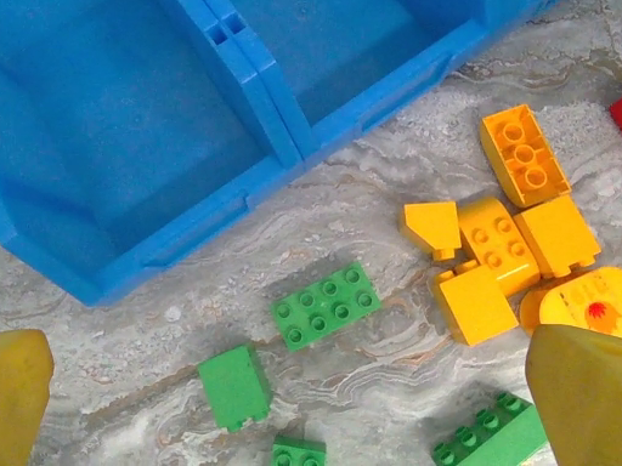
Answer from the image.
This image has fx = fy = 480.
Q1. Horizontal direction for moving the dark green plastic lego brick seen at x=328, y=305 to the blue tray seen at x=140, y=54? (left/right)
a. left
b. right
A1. a. left

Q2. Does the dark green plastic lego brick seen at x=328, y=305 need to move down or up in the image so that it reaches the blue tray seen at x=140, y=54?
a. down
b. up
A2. b. up

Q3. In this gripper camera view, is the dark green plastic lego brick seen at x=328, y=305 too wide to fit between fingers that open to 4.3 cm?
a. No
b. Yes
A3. a. No

